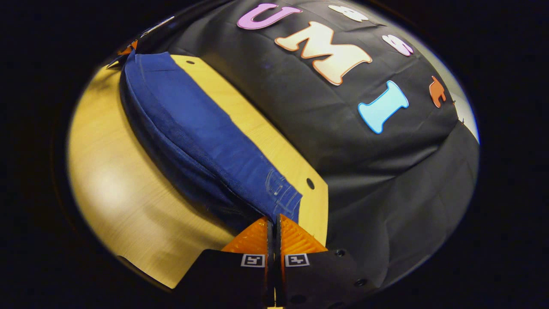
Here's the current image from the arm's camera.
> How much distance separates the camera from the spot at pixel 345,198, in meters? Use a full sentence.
The camera sees the spot at pixel 345,198 at a depth of 0.736 meters.
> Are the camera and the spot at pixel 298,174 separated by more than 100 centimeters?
No.
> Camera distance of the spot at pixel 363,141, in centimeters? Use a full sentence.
The estimated depth of the spot at pixel 363,141 from the camera is 52.2 centimeters.
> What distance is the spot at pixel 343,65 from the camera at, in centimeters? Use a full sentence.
The spot at pixel 343,65 lies at roughly 38.4 centimeters from the camera.
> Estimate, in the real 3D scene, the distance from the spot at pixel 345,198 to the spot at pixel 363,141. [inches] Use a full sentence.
A string stretched from the spot at pixel 345,198 to the spot at pixel 363,141 would measure 16.9 inches.
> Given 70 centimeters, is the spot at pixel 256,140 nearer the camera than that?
Yes.
